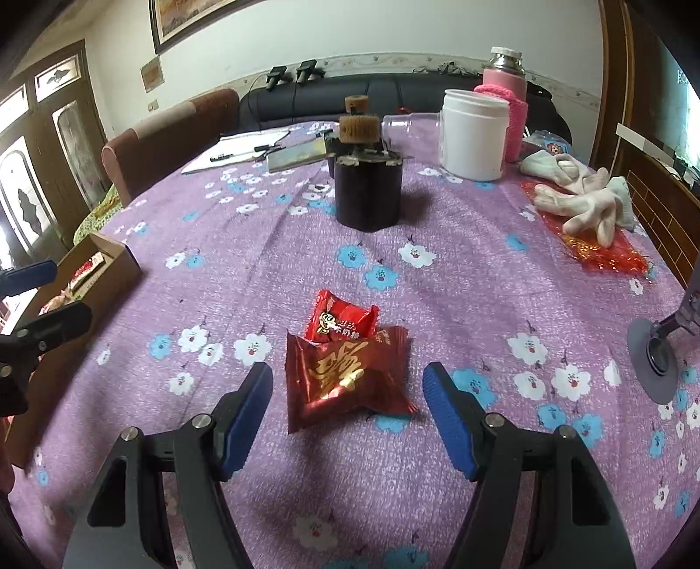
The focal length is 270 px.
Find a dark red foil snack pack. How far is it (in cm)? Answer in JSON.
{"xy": [331, 378], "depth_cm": 11.8}
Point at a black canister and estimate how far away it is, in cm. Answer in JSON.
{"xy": [368, 176], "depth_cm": 19.0}
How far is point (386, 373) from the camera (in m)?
0.117
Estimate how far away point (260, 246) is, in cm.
22.0
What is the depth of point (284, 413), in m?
0.129
